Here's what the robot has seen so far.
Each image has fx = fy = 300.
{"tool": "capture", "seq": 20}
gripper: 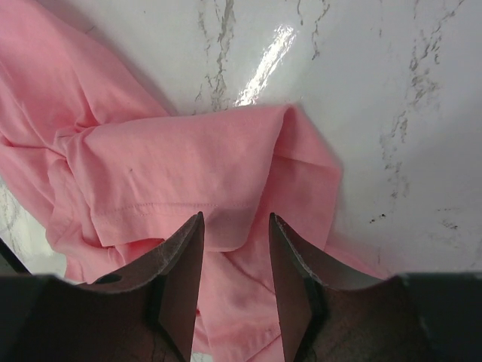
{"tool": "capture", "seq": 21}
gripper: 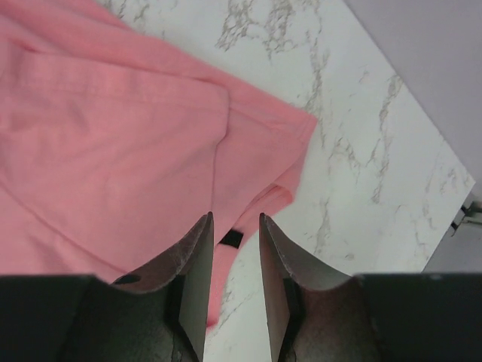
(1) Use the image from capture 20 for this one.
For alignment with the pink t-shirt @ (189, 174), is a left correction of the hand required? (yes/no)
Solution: Yes.
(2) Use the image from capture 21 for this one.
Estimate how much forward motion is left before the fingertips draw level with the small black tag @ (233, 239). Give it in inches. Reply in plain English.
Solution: Close to 2.3 inches.
